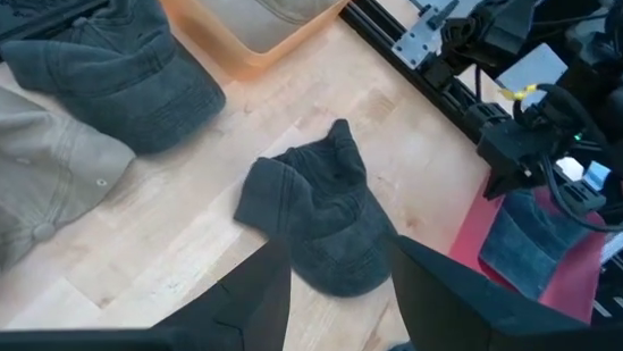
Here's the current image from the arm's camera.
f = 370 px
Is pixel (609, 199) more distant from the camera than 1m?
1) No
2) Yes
1) No
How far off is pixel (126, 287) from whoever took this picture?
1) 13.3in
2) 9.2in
1) 13.3in
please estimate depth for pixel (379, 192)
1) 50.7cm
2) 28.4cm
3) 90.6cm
1) 50.7cm
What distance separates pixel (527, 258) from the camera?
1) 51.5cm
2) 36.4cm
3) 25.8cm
1) 51.5cm
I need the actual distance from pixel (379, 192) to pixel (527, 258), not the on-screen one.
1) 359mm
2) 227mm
2) 227mm
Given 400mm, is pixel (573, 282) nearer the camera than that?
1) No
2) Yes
1) No
